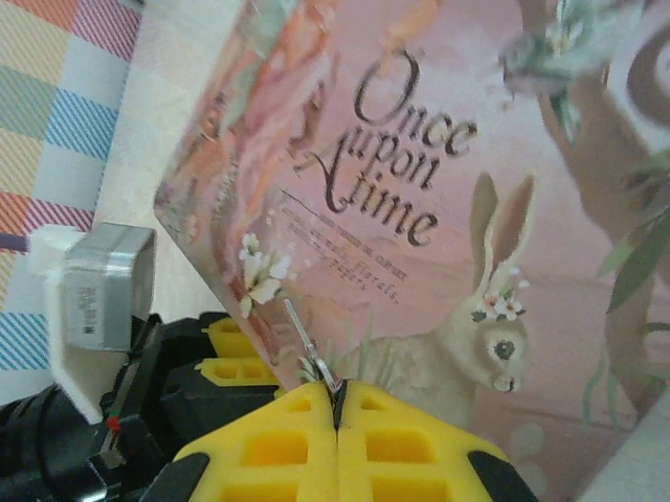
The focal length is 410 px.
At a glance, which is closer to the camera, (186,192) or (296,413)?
(296,413)

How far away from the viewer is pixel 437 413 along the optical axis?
11.5cm

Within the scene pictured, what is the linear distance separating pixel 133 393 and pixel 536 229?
6.29 inches

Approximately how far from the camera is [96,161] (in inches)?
26.37

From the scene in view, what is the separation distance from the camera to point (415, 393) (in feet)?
0.39

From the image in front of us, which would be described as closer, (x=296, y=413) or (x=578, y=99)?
(x=296, y=413)

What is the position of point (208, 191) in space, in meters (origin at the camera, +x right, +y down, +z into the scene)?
(-0.063, -0.032, 0.215)

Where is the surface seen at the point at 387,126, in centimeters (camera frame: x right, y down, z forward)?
(2.0, -4.3, 13.9)

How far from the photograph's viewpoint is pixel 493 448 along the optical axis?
0.211 ft

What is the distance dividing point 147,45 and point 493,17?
618mm

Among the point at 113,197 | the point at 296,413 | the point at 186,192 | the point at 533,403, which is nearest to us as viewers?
the point at 296,413

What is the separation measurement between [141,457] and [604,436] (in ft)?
0.51

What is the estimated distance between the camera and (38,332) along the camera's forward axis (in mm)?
635

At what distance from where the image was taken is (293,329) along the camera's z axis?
157 mm

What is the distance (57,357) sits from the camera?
0.516ft

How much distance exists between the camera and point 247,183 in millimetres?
192

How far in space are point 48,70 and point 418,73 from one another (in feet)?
2.28

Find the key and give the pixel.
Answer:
(309, 350)
